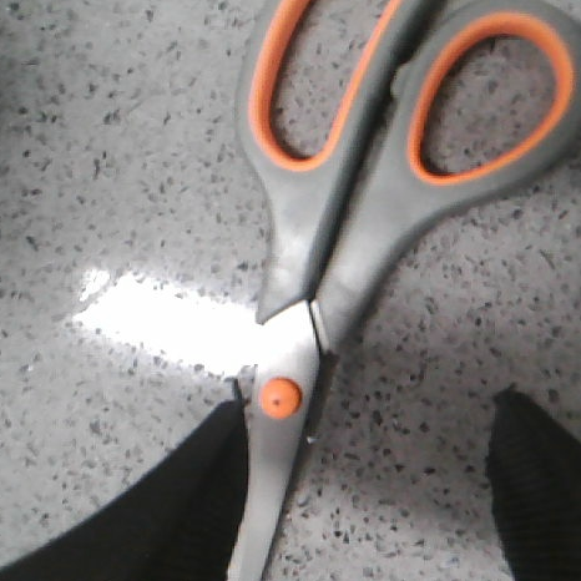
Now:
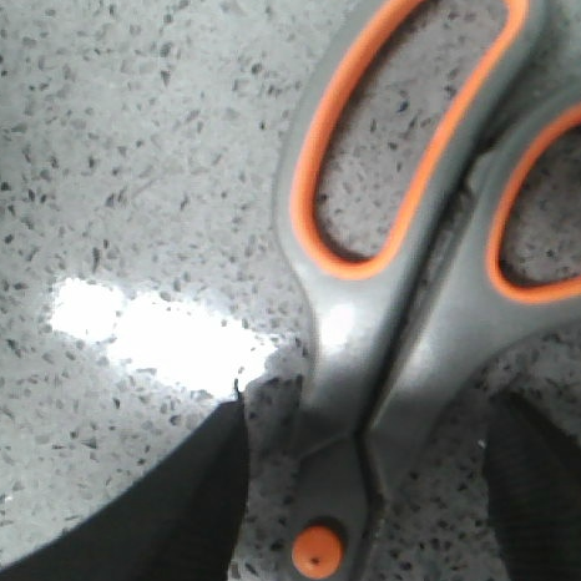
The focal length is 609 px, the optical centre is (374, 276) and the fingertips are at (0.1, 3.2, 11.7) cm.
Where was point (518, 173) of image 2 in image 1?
[432, 77]
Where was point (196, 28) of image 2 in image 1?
out of view
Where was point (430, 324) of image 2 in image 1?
[365, 204]
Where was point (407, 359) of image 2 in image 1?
[347, 238]
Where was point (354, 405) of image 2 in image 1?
[305, 277]
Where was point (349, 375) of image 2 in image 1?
[300, 252]
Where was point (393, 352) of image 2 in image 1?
[336, 232]
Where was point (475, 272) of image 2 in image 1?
[400, 161]
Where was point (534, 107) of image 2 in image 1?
[443, 24]
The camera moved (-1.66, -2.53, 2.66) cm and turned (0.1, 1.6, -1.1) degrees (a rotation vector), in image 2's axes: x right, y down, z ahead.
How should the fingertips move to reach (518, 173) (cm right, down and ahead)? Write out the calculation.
Same point in image 1: (432, 77)
Lens distortion: small
Without the rotation = (432, 77) rotated by (-0.1, -1.6, 1.1) degrees = (419, 80)
Disparity in x = 419 - 518 = -99 px
Pixels from centre = 419 - 374 = 45 px
Depth = (focal length * move right - pixels from centre * move ahead) / disparity = (609 * (-1.66) - 45 * 2.66) / (-99) = (-1010.94 - 119.7) / (-99) = -1130.64 / (-99) = 11.4 cm
Right of the camera = (x - centre x) * depth / focal length = (518 - 374) * 11.4 / 609 = 2.7 cm
Down from the camera = (y - centre y) * depth / focal length = (173 - 276) * 11.4 / 609 = -1.9 cm
From the fingertips = (right, down, depth) - fingertips = (2.7, -1.9, 11.4) - (0.1, 3.2, 11.7) = (2.6, -5.1, -0.3) cm
Between the fingers? no
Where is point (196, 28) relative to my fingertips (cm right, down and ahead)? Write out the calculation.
Same point in image 1: out of view, so can't triangulate
Depth ~ 12.6 cm
Right of the camera = (x - centre x) * depth / focal length = (196 - 374) * 12.6 / 609 = -3.7 cm
Down from the camera = (y - centre y) * depth / focal length = (28 - 276) * 12.6 / 609 = -5.1 cm
From the fingertips = (right, down, depth) - fingertips = (-3.7, -5.1, 12.6) - (0.1, 3.2, 11.7) = (-3.8, -8.3, 0.9) cm
Between the fingers? no
